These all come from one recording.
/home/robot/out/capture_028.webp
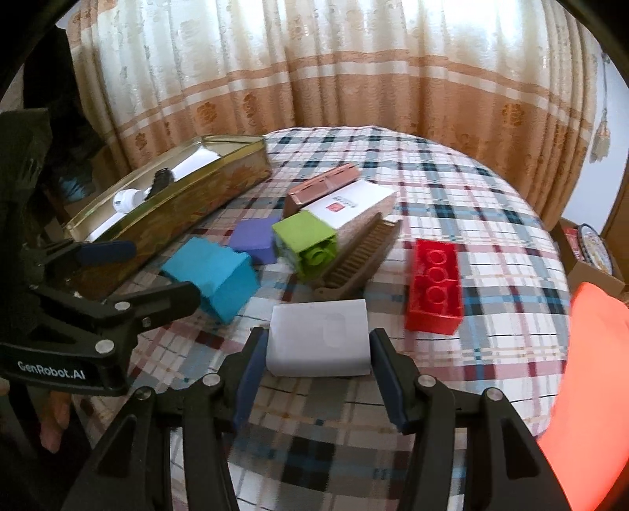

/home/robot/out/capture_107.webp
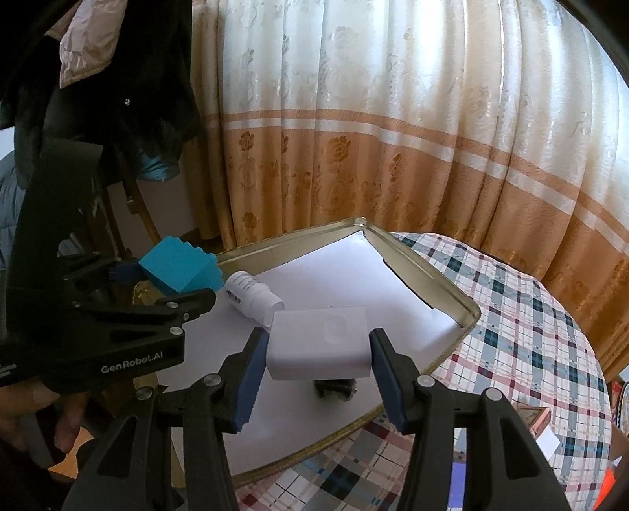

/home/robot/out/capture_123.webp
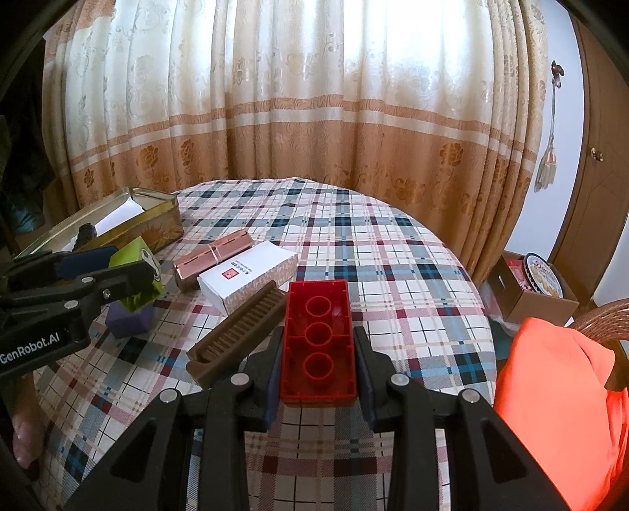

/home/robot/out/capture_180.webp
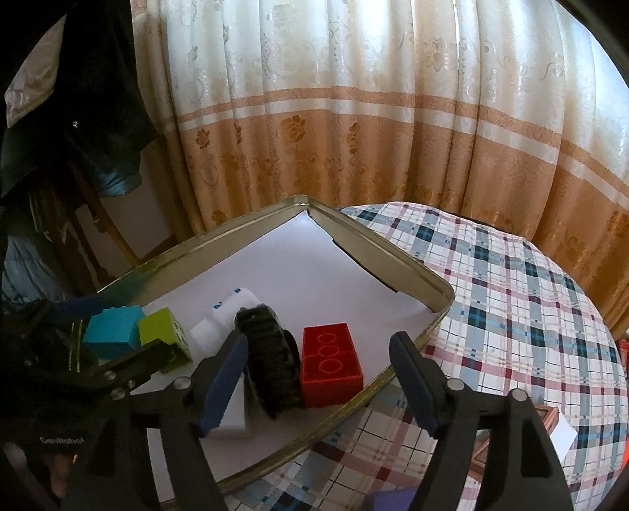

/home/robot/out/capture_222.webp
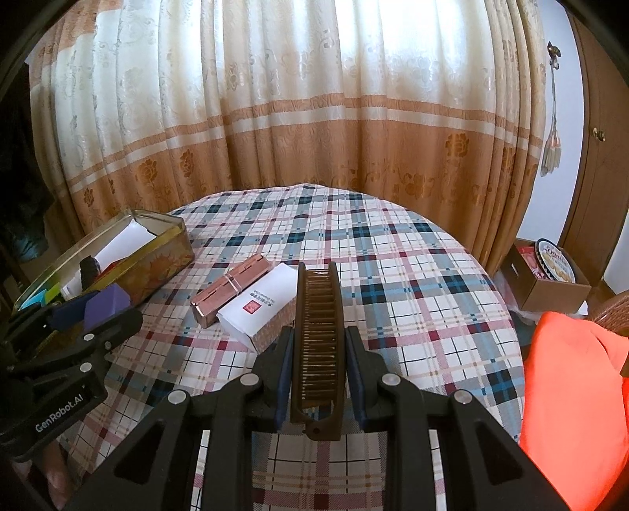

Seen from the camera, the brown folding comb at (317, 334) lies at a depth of one hundred thirteen millimetres.
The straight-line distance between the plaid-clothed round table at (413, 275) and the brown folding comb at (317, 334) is one hundred forty-three millimetres.
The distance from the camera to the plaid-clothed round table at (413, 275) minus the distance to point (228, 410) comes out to one hundred fifty-nine millimetres.
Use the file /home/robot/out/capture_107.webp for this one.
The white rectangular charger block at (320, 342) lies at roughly one hundred twelve millimetres from the camera.
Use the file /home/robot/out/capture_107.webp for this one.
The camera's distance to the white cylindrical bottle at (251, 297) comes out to two hundred five millimetres.
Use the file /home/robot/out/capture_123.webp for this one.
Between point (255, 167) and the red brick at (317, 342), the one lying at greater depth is point (255, 167).
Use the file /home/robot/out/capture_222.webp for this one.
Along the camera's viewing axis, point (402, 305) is one hundred ninety-one millimetres out.
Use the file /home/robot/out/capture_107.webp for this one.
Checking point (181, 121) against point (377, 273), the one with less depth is point (377, 273).
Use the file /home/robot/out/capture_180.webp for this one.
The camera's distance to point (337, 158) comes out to five hundred fourteen millimetres.
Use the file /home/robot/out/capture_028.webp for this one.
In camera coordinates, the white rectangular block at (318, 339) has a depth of one hundred fourteen millimetres.
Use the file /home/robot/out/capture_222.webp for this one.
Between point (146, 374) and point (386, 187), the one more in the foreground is point (146, 374).
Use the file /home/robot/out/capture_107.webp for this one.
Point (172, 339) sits ninety-eight millimetres from the camera.
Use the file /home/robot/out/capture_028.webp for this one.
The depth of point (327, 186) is one hundred ninety-two millimetres.
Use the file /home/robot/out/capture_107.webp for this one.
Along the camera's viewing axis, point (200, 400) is sixty millimetres out.
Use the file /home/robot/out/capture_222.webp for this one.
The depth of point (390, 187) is six hundred twenty-three millimetres.
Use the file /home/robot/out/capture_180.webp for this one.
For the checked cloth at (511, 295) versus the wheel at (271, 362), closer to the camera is the wheel.
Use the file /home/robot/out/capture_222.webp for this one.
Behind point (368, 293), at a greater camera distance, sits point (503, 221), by three hundred sixty-eight millimetres.
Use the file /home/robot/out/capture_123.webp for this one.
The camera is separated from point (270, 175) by six hundred seven millimetres.
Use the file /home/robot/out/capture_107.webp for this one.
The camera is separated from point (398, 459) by one hundred thirty-eight millimetres.
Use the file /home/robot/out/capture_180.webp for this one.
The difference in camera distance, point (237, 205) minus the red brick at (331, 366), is seven hundred sixty-eight millimetres.
